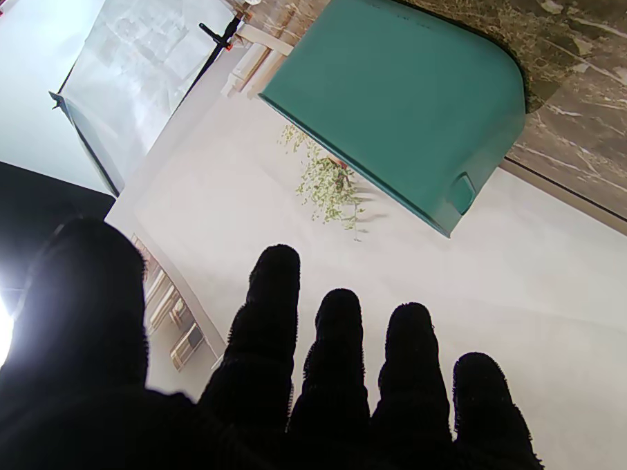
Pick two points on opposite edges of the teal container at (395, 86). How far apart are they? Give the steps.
Real size ≈ 14.3 cm
Opposite edges: (352, 168), (455, 25)
Size in the image = √((455 - 352)² + (168 - 25)²) = 176 px
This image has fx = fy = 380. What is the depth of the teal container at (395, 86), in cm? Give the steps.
Distance = focal length × real size / size in the image = 380 × 14.3 / 176 = 30.9 cm
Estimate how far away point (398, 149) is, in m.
0.315
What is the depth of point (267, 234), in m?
0.886
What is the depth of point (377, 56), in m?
0.340
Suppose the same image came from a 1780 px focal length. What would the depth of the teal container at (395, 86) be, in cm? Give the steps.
Distance = focal length × real size / size in the image = 1780 × 14.3 / 176 = 144.6 cm
